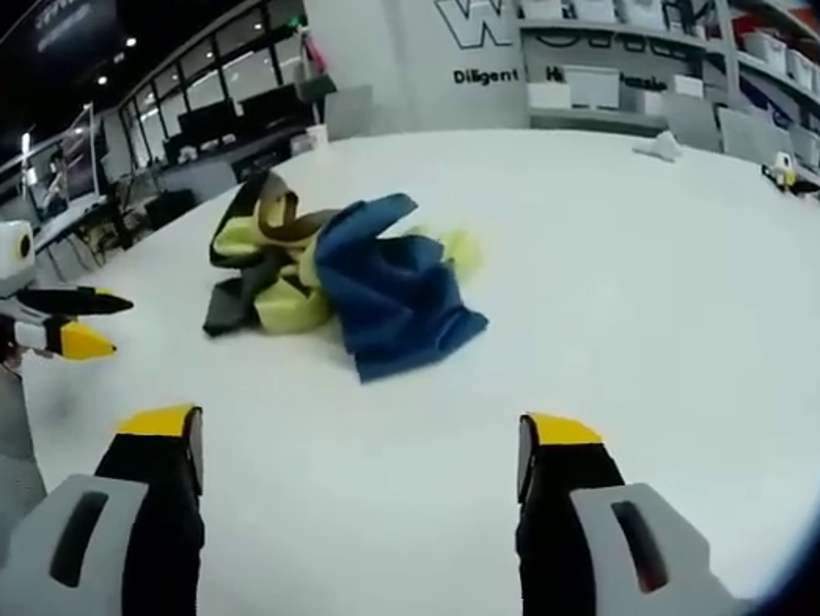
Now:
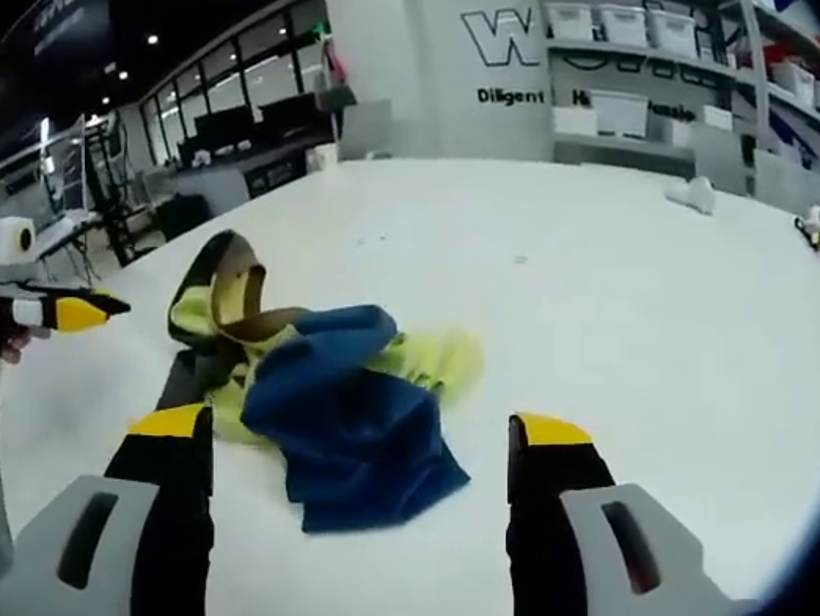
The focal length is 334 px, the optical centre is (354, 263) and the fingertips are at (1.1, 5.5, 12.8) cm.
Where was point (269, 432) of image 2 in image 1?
[330, 277]
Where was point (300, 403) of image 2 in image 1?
[357, 247]
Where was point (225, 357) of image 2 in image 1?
[273, 261]
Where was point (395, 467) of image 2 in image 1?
[428, 316]
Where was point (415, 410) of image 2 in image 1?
[439, 266]
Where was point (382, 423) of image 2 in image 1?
[417, 268]
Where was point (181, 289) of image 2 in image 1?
[223, 222]
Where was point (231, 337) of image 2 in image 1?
[277, 242]
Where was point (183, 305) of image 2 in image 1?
[226, 234]
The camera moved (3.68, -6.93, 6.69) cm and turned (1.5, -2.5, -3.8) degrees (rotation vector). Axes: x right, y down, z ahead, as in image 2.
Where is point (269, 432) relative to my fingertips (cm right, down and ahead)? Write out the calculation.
Same point in image 1: (330, 277)
Lens distortion: too large to triangulate
Depth ≈ 14.6 cm
Right of the camera ≈ -4.2 cm
Down from the camera ≈ 8.4 cm
From the fingertips = (right, down, depth) - fingertips = (-4.2, 8.4, 14.6) - (1.1, 5.5, 12.8) = (-5.3, 2.9, 1.8) cm
Between the fingers? no
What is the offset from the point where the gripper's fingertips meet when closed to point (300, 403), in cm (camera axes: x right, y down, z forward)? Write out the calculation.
Same point in image 1: (357, 247)
Lens distortion: small
Corrected for the turn = (357, 247) rotated by (-1.5, 2.5, 3.8) degrees = (372, 256)
Shift in y = 256 - 403 = -147 px
Pixels from centre = 256 - 263 = -7 px
Depth = (focal length * move down - pixels from centre * move ahead) / shift = (334 * (-6.93) - (-7) * 6.69) / (-147) = (-2314.62 - (-46.83)) / (-147) = -2267.79 / (-147) = 15.4 cm
Right of the camera ≈ -2.6 cm
Down from the camera ≈ 7.0 cm
From the fingertips = (right, down, depth) - fingertips = (-2.6, 7.0, 15.4) - (1.1, 5.5, 12.8) = (-3.7, 1.5, 2.6) cm
Between the fingers? no
